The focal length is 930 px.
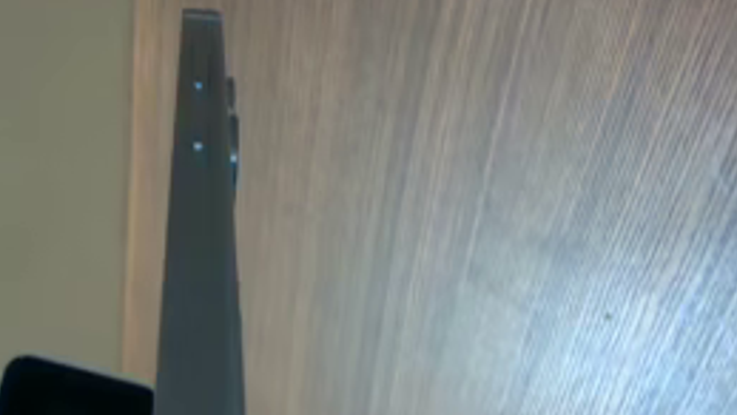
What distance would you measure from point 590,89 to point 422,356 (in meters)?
0.19

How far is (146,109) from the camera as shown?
0.64 metres

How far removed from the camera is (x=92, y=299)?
2.334ft

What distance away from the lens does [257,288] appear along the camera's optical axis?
62.8cm

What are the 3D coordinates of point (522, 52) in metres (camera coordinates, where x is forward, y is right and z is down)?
(0.446, 0.067, -0.071)

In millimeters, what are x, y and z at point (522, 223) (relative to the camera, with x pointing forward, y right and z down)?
(475, 72, 8)

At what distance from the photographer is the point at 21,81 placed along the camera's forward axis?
566mm

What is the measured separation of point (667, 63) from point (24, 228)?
0.43 meters

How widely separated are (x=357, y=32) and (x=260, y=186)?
134 millimetres

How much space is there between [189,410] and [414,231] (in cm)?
43.5

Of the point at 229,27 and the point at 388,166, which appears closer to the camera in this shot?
the point at 388,166

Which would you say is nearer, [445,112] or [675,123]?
[675,123]

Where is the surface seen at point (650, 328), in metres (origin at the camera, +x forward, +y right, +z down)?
(0.447, 0.124, 0.055)

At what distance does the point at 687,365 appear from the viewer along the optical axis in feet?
1.45

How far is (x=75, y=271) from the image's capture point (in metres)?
0.68

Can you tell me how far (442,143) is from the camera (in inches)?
19.31

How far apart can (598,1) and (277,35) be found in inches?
7.67

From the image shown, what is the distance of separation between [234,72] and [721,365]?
31.4 centimetres

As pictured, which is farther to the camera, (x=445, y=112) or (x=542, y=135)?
(x=445, y=112)

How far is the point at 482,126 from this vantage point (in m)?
0.47

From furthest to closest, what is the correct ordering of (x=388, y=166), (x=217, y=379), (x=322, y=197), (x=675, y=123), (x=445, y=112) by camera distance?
(x=322, y=197)
(x=388, y=166)
(x=445, y=112)
(x=675, y=123)
(x=217, y=379)

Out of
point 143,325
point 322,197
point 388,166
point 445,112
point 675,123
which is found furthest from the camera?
point 143,325

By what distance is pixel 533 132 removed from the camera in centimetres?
45.4
